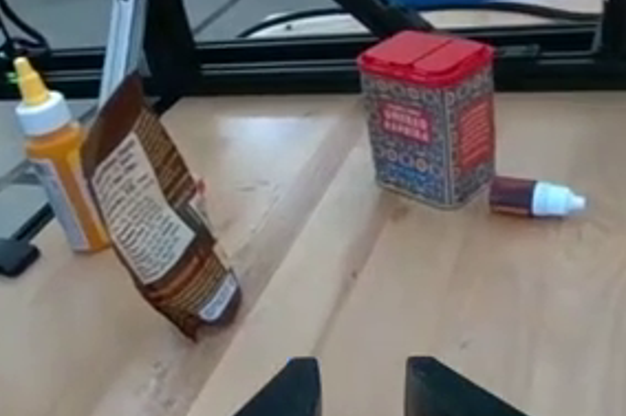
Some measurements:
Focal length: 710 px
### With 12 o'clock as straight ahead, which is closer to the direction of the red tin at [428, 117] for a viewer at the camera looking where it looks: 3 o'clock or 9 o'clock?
3 o'clock

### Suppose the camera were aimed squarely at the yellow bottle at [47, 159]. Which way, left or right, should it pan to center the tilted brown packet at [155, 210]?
right

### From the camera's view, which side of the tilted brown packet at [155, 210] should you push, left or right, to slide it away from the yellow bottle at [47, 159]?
left

